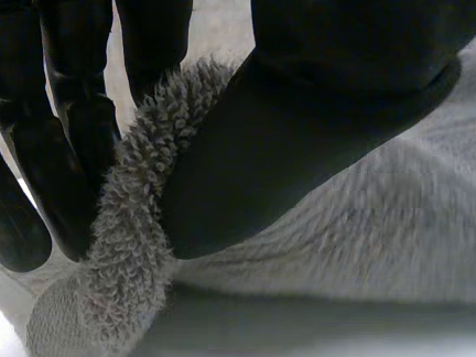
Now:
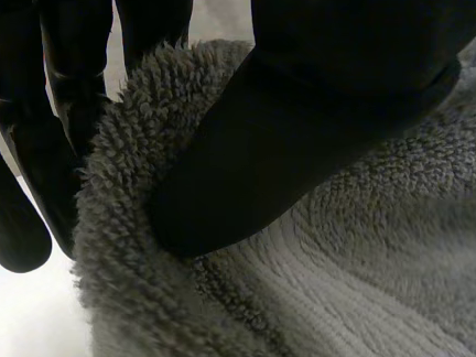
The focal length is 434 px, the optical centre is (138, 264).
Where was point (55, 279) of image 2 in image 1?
out of view
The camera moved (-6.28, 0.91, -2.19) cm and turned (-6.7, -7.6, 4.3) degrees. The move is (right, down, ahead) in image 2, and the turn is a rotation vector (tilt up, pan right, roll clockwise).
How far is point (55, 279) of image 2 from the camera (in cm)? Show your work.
In image 1: out of view, so can't triangulate
Depth by eye: about 33.7 cm
